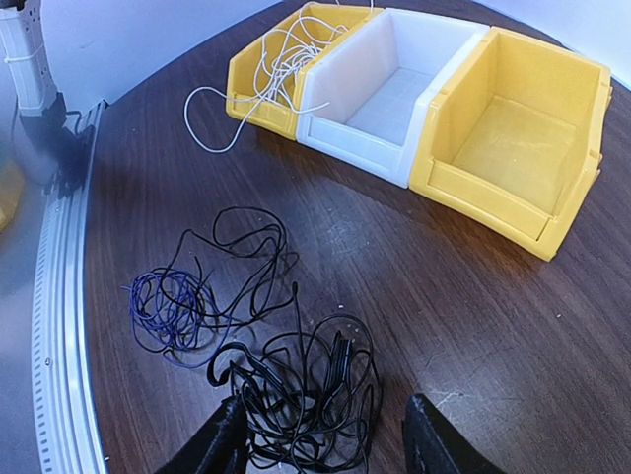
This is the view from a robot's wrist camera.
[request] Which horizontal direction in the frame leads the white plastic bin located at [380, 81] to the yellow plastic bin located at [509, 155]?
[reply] right
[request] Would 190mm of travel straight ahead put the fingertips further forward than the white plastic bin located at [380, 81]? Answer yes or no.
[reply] no
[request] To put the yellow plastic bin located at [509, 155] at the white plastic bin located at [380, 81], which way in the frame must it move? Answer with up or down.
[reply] up
